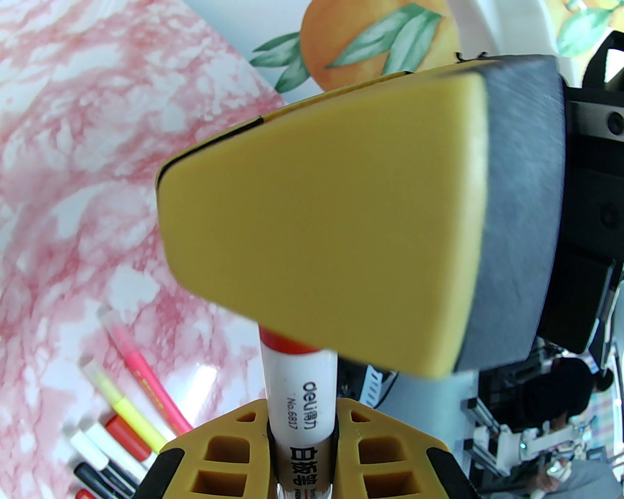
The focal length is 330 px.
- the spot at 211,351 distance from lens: 27.8 centimeters
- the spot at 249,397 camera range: 28.5 centimeters
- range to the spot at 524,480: 169.3 centimeters
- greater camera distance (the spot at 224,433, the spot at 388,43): the spot at 388,43
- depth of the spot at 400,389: 46.8 centimeters
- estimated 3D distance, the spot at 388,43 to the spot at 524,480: 315.2 centimeters
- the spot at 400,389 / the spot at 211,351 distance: 32.9 centimeters
